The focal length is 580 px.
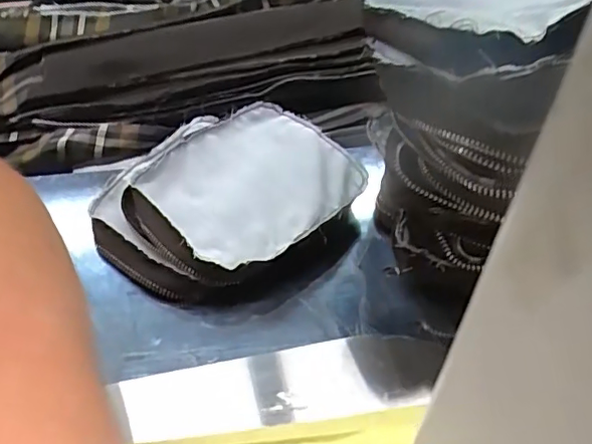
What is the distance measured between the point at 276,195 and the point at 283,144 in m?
0.05

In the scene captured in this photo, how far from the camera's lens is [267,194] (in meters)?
0.37

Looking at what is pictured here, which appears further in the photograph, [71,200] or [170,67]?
[170,67]

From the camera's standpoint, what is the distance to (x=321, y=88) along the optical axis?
479 mm

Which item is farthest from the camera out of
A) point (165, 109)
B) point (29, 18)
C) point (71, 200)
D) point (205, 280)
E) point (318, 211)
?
point (29, 18)

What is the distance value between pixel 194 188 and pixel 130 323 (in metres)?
0.10

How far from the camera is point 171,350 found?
309 mm

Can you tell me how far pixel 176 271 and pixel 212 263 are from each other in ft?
0.08

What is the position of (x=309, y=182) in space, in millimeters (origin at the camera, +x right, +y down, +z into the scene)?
(8, -26, 377)

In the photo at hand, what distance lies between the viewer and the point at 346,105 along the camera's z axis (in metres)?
0.48

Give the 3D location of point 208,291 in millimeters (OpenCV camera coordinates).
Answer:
(-50, 40, 329)

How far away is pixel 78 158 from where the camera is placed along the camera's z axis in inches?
16.81

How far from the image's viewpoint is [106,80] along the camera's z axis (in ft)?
1.53

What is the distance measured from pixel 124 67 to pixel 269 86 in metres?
0.12

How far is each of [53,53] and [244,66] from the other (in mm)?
171

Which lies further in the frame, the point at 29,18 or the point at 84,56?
the point at 29,18

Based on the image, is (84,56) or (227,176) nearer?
(227,176)

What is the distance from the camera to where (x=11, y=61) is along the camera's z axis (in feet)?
1.63

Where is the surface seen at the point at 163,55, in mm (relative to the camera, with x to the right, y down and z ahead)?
(-112, -140, 476)

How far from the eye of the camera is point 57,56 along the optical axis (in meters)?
0.49

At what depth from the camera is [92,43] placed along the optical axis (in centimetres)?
49.9

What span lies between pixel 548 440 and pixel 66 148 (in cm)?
35.8

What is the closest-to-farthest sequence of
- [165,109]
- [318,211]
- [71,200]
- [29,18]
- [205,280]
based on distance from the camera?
[205,280] → [318,211] → [71,200] → [165,109] → [29,18]
